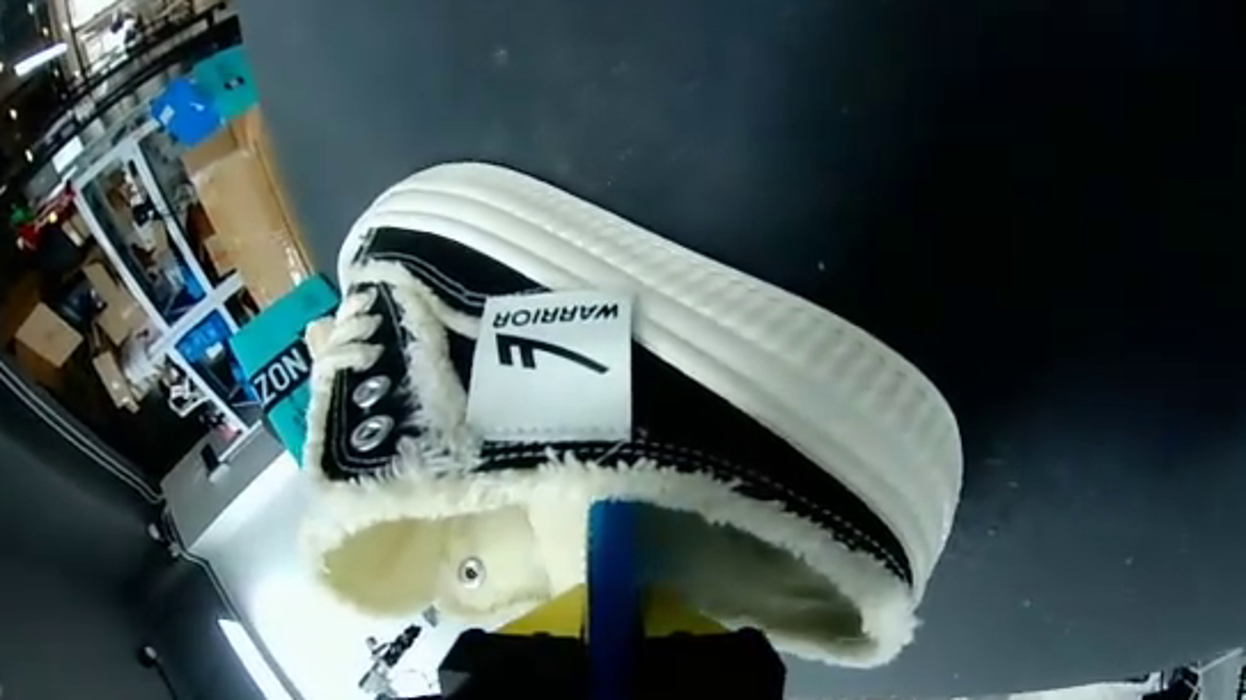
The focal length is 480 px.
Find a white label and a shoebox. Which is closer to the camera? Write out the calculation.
White label: at (551, 363), depth ≈ 10.3 cm
Shoebox: at (269, 350), depth ≈ 43.6 cm
Compare the depths: 10.3 < 43.6
Closer to the camera: white label
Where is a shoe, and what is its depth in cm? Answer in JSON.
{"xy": [790, 455], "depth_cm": 8.8}
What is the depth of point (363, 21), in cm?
13.9
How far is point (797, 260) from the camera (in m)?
0.10
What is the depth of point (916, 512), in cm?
7.8
